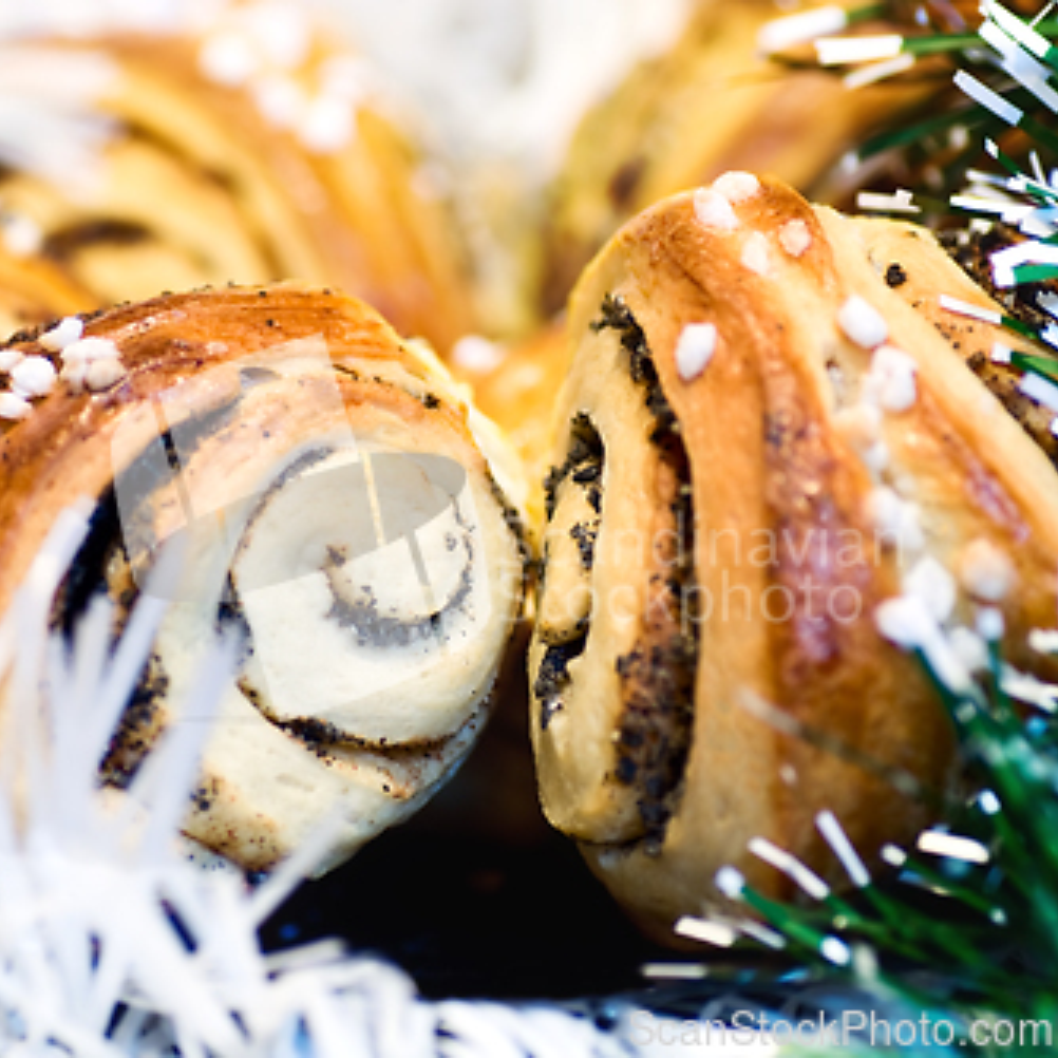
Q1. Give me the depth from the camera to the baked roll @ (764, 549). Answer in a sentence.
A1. It's about 150 mm away.

